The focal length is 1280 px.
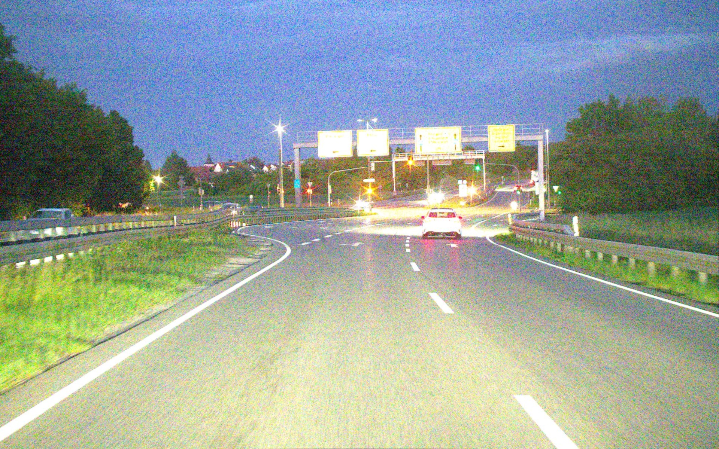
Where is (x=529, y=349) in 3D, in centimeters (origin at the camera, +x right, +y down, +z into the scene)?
(176, 132, 1312)

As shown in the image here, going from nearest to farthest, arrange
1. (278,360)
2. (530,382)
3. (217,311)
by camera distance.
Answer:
1. (530,382)
2. (278,360)
3. (217,311)

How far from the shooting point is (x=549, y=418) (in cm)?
898

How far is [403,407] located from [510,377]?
1.82m

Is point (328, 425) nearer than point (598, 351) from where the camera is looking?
Yes

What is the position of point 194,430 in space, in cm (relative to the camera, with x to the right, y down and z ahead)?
(-108, 139, 853)

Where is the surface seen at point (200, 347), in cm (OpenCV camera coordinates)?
(-164, 133, 1348)

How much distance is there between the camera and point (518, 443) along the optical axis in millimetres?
8015

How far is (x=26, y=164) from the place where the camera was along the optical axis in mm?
72737

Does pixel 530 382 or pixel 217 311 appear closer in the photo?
pixel 530 382

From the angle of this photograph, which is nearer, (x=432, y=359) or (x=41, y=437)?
(x=41, y=437)

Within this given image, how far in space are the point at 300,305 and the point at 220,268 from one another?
10878mm

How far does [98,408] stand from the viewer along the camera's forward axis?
9.49 metres

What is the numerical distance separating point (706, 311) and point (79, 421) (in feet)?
36.1

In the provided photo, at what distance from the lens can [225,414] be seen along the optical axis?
29.9 ft

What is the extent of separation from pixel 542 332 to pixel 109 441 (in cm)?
769

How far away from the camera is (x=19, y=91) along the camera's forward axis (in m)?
64.6

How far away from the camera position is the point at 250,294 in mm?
21278

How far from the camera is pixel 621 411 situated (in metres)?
9.39

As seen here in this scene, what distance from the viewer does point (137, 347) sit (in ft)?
44.4

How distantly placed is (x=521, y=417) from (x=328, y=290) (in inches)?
523

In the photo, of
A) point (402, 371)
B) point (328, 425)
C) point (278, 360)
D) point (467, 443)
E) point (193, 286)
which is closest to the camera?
point (467, 443)

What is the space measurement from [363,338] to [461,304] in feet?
16.9
